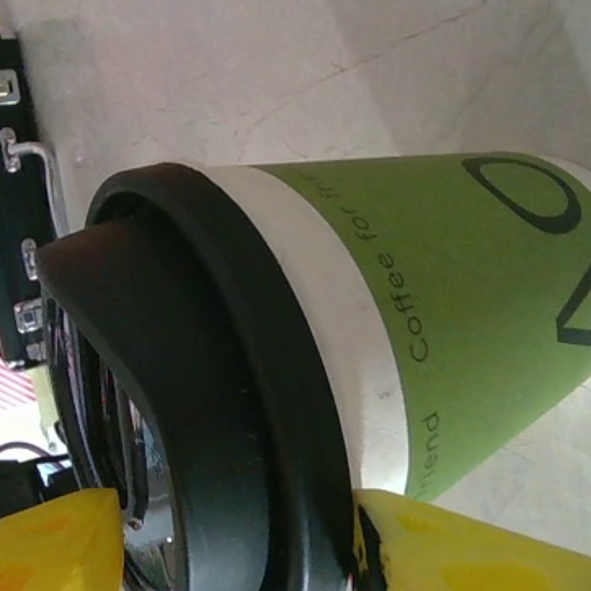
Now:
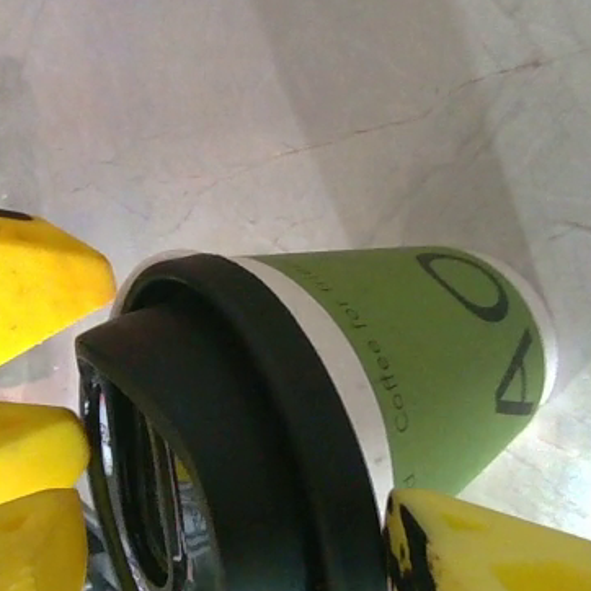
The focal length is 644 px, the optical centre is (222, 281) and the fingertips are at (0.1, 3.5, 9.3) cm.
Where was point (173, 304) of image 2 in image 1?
[138, 217]
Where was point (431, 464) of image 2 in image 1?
[462, 402]
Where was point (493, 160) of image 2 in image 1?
[566, 47]
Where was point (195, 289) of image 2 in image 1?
[152, 201]
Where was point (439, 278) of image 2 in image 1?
[489, 183]
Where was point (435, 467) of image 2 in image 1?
[467, 406]
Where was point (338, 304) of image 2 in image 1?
[344, 212]
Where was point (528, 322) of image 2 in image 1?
out of view
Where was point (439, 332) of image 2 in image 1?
[479, 245]
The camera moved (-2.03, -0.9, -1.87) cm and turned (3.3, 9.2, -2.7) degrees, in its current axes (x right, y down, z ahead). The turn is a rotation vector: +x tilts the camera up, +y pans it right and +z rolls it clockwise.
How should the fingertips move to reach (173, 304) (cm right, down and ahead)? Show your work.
In image 1: (138, 217)
Lens distortion: small
Without the rotation = (138, 217) rotated by (-3.3, -9.2, 2.7) degrees = (33, 246)
Parallax in x = 33 - 173 = -140 px
Pixels from centre = 33 - 222 = -189 px
Depth = (focal length * move right - pixels from centre * move ahead) / parallax = (644 * (-2.03) - (-189) * (-1.87)) / (-140) = (-1307.32 - 353.43) / (-140) = -1660.75 / (-140) = 11.9 cm
Right of the camera = (x - centre x) * depth / focal length = (173 - 222) * 11.9 / 644 = -0.9 cm
Down from the camera = (y - centre y) * depth / focal length = (304 - 281) * 11.9 / 644 = 0.4 cm
From the fingertips = (right, down, depth) - fingertips = (-0.9, 0.4, 11.9) - (0.1, 3.5, 9.3) = (-1.0, -3.1, 2.6) cm
Would the fingertips close on that exact spot? no
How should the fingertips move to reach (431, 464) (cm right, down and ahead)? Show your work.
In image 1: (462, 402)
Lens distortion: small
Without the rotation = (462, 402) rotated by (-3.3, -9.2, 2.7) degrees = (346, 443)
Parallax in x = 346 - 431 = -85 px
Pixels from centre = 346 - 222 = 124 px
Depth = (focal length * move right - pixels from centre * move ahead) / parallax = (644 * (-2.03) - 124 * (-1.87)) / (-85) = (-1307.32 - (-231.88)) / (-85) = -1075.44 / (-85) = 12.7 cm
Right of the camera = (x - centre x) * depth / focal length = (431 - 222) * 12.7 / 644 = 4.1 cm
Down from the camera = (y - centre y) * depth / focal length = (464 - 281) * 12.7 / 644 = 3.6 cm
From the fingertips = (right, down, depth) - fingertips = (4.1, 3.6, 12.7) - (0.1, 3.5, 9.3) = (4.0, 0.1, 3.4) cm
Would the fingertips close on that exact spot? no
